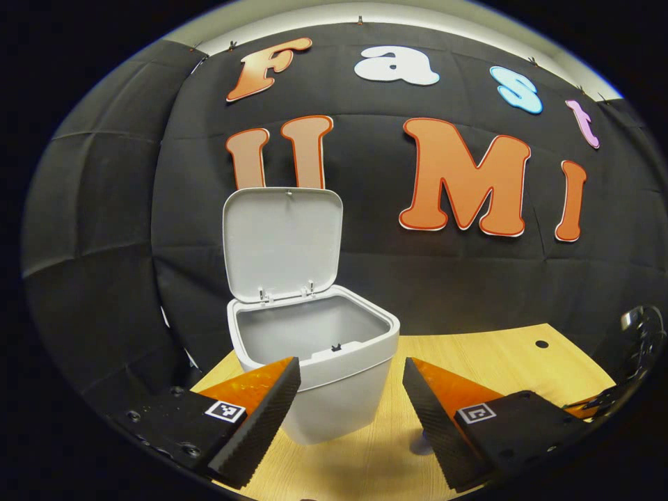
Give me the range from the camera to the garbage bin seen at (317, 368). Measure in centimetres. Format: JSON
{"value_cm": 21.4}

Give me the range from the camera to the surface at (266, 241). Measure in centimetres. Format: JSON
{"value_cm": 35.4}

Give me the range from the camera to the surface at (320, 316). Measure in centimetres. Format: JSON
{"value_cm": 44.7}

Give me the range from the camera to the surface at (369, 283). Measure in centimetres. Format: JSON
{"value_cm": 59.2}

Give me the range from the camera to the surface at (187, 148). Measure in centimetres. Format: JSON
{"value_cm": 52.6}

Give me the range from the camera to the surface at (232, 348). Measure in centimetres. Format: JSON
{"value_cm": 74.7}

